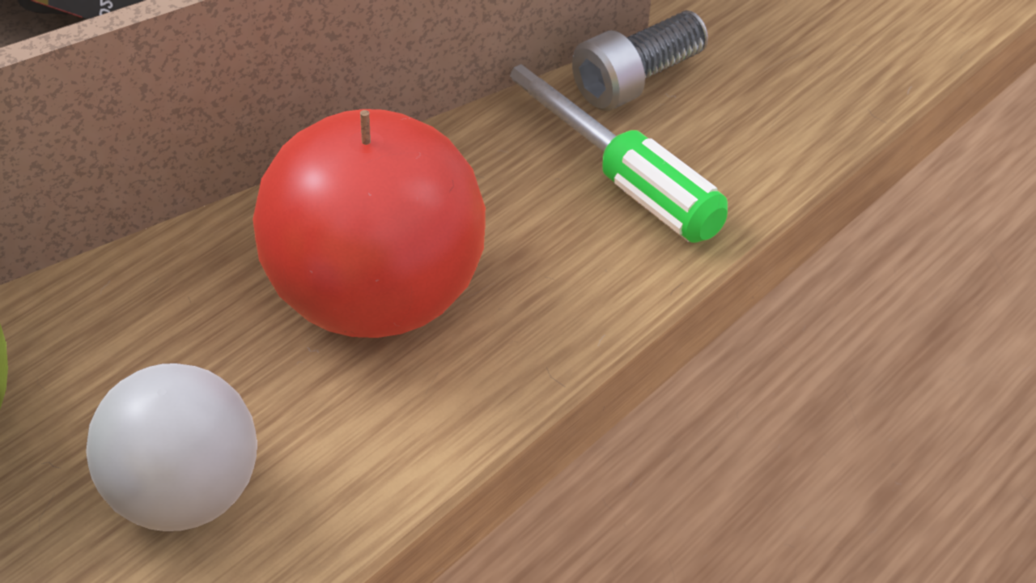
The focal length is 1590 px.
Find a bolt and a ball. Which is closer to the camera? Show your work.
Bolt: pixel (634, 58), depth ≈ 52.9 cm
Ball: pixel (171, 447), depth ≈ 38.7 cm
Compare the depths: 38.7 < 52.9
Answer: ball
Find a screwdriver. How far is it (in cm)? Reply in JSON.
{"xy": [641, 168], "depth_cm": 49.7}
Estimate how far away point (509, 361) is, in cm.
46.1
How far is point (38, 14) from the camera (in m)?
0.567
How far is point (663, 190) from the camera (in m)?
0.491
